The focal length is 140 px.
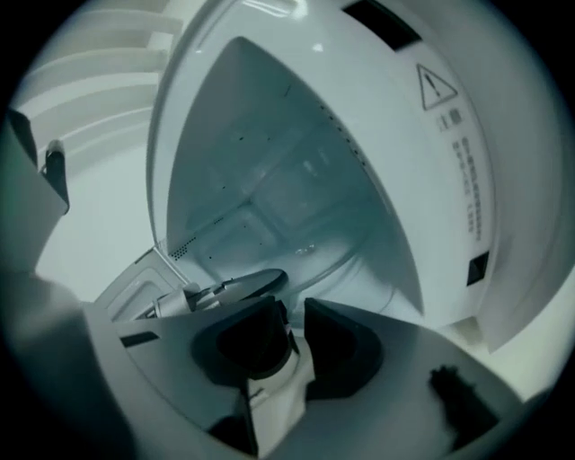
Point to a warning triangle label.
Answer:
(436, 84)

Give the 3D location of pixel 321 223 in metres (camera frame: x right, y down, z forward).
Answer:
(0.082, -0.016, 0.333)

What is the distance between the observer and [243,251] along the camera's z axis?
1.061ft

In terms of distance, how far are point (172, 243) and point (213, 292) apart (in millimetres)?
127

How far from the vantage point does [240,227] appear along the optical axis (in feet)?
1.10

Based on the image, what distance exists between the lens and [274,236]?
39.2 centimetres

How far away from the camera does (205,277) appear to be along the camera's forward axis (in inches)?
8.79

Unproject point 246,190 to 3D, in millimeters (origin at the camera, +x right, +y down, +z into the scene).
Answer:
(-95, -91, 296)

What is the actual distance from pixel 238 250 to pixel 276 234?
0.12 meters

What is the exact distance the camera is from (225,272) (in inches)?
10.55

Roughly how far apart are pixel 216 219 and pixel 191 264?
0.11 m

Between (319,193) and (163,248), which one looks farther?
(319,193)

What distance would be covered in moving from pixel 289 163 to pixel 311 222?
155 millimetres

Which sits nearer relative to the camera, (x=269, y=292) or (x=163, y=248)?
(x=269, y=292)

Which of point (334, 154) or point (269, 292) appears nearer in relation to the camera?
point (269, 292)

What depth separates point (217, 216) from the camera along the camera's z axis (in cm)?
28.0

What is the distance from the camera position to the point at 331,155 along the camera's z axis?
0.24 metres

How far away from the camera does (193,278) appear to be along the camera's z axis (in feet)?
0.68
